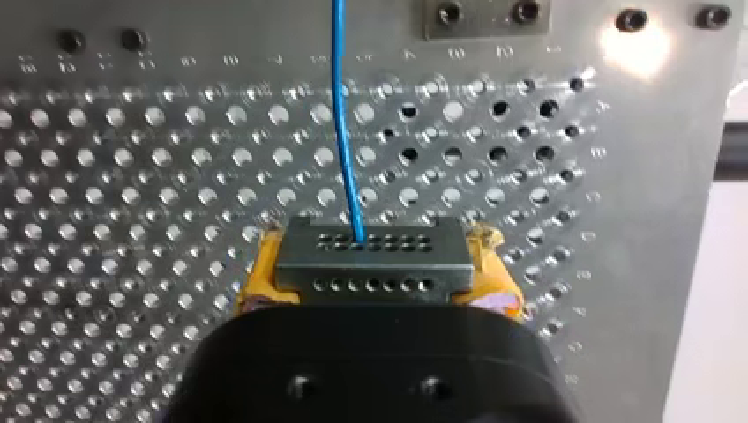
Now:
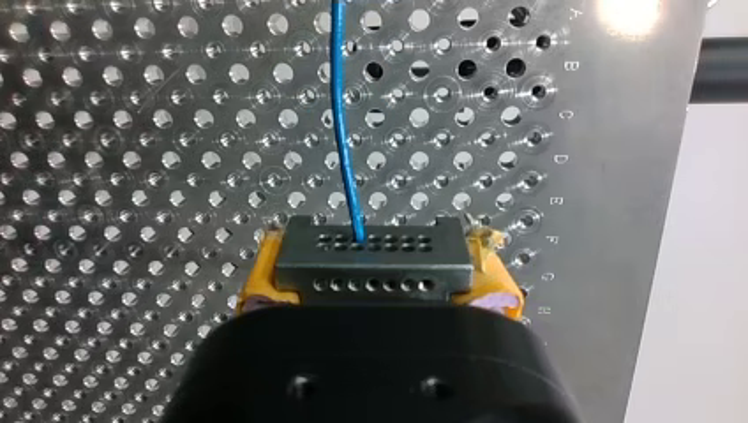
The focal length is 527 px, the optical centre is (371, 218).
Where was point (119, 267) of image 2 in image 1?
[115, 298]
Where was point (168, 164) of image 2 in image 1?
[166, 200]
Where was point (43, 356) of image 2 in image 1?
[37, 386]
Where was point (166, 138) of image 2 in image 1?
[165, 175]
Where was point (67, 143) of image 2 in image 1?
[70, 179]
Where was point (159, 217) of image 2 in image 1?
[155, 250]
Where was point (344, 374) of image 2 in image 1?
on the gripper
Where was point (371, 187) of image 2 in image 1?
hidden
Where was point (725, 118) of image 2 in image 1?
out of view
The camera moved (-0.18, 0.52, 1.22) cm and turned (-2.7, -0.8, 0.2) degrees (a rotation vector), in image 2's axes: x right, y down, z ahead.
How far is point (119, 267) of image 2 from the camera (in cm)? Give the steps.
Same point in image 1: (115, 298)
Lens distortion: small
Without the rotation = (115, 298) rotated by (2.7, 0.8, -0.2) degrees = (126, 273)
Shift in x = 126 - 119 = 7 px, too small to triangulate
Estimated depth ≈ 28.8 cm
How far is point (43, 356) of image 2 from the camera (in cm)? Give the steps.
Same point in image 1: (37, 386)
Lens distortion: small
Without the rotation = (37, 386) rotated by (2.7, 0.8, -0.2) degrees = (52, 359)
Shift in x = 52 - 43 = 9 px, too small to triangulate
Estimated depth ≈ 32.0 cm
